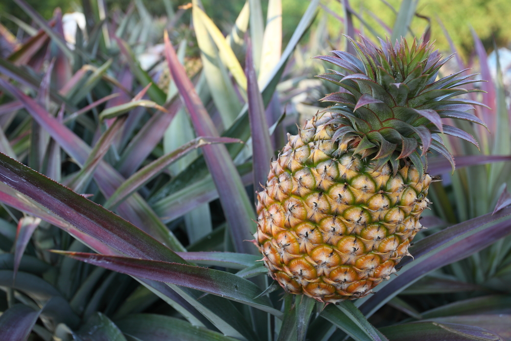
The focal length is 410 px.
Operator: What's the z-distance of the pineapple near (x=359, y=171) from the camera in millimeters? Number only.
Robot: 338
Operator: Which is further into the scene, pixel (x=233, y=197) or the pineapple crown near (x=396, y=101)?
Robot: pixel (x=233, y=197)
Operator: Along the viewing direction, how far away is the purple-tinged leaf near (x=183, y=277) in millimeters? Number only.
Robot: 324
